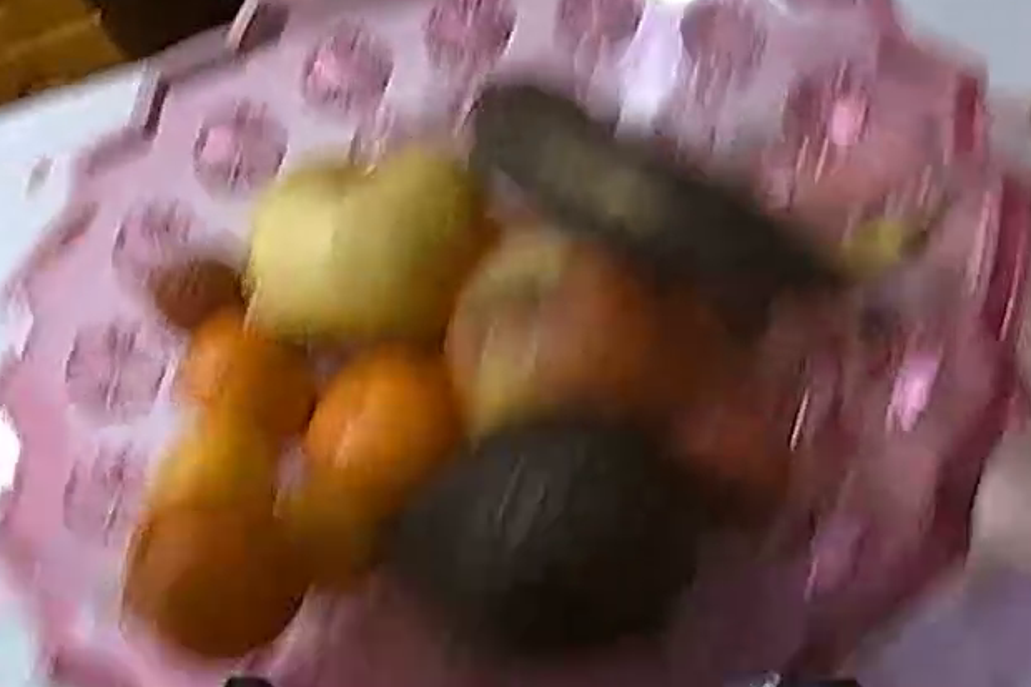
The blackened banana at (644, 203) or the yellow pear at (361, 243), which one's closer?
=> The blackened banana
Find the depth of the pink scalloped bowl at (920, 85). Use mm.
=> 236 mm
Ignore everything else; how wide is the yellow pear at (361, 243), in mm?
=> 68 mm
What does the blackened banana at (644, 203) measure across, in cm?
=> 2.3 cm
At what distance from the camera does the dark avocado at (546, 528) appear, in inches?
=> 7.6 in
